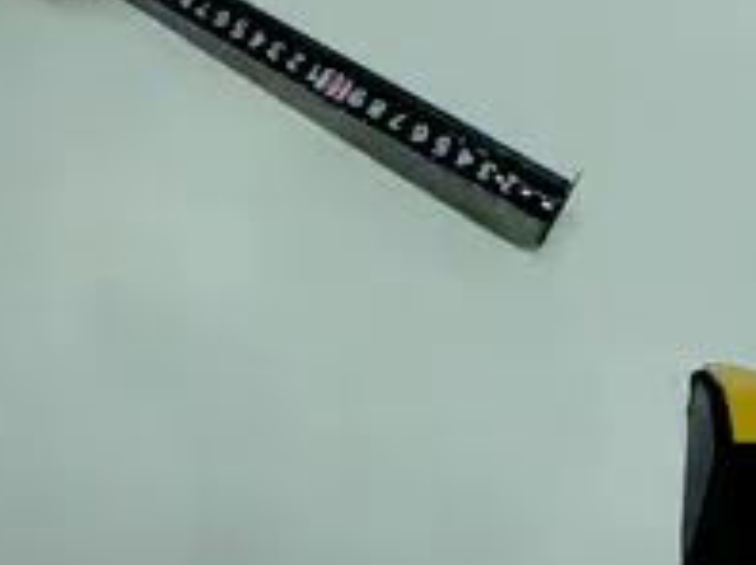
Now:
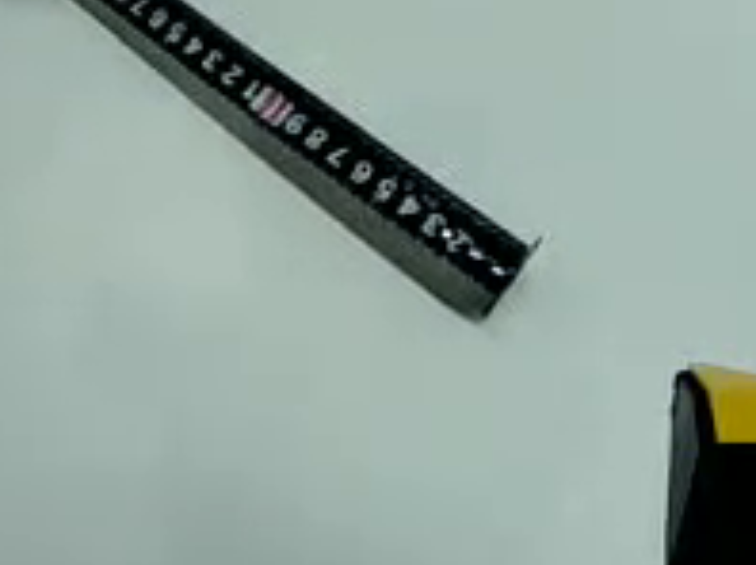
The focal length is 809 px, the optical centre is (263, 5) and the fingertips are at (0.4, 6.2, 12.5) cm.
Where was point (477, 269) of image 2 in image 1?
[529, 204]
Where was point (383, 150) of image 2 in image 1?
[436, 112]
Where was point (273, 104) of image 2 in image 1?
[335, 83]
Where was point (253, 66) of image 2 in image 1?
[314, 52]
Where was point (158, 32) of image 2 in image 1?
[223, 30]
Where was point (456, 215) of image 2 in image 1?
[505, 161]
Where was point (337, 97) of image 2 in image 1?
[387, 72]
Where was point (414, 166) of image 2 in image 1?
[462, 122]
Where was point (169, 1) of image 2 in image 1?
[231, 3]
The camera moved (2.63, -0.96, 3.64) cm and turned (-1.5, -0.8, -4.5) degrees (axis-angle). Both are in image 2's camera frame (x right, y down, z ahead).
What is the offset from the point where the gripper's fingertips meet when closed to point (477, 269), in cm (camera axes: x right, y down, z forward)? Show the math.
In image 1: (529, 204)
Lens distortion: significant, but it mostly cancels in the depth
Without the rotation = (529, 204) rotated by (1.5, 0.8, 4.5) degrees = (524, 203)
Shift in y = 203 - 269 = -66 px
Pixels from centre = 203 - 5 = 198 px
Depth = (focal length · move down - pixels from centre · move ahead) / shift = (809 · (-0.96) - 198 · 3.64) / (-66) = (-776.64 - 720.72) / (-66) = -1497.36 / (-66) = 22.7 cm
Right of the camera ≈ 6.4 cm
Down from the camera ≈ 7.9 cm
From the fingertips = (right, down, depth) - fingertips = (6.4, 7.9, 22.7) - (0.4, 6.2, 12.5) = (6.0, 1.7, 10.2) cm
Between the fingers? no
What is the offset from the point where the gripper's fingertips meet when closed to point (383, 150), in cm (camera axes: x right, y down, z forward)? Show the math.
In image 1: (436, 112)
Lens distortion: small
Without the rotation = (436, 112) rotated by (1.5, 0.8, 4.5) degrees = (439, 104)
Shift in x = 439 - 383 = 56 px
Pixels from centre = 439 - 263 = 176 px
Depth = (focal length · move right - pixels from centre · move ahead) / shift = (809 · 2.63 - 176 · 3.64) / 56 = (2127.67 - 640.64) / 56 = 1487.03 / 56 = 26.6 cm
Right of the camera = (x - centre x) · depth / focal length = (383 - 263) · 26.6 / 809 = 3.9 cm
Down from the camera = (y - centre y) · depth / focal length = (150 - 5) · 26.6 / 809 = 4.8 cm
From the fingertips = (right, down, depth) - fingertips = (3.9, 4.8, 26.6) - (0.4, 6.2, 12.5) = (3.5, -1.4, 14.1) cm
Between the fingers? no
